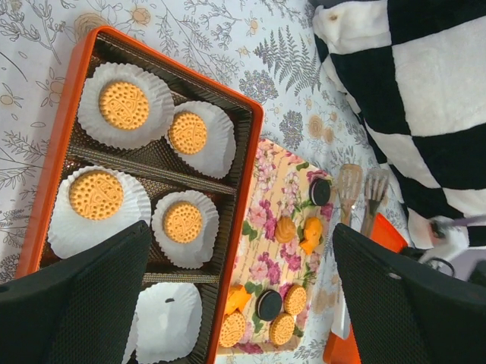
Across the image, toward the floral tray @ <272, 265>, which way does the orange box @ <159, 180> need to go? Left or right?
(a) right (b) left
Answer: (a) right
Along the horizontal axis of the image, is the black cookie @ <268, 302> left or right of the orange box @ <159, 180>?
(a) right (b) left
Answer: (a) right
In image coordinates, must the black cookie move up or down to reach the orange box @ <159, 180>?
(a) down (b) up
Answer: (b) up
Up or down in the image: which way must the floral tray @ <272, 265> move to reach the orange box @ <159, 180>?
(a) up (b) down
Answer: (a) up
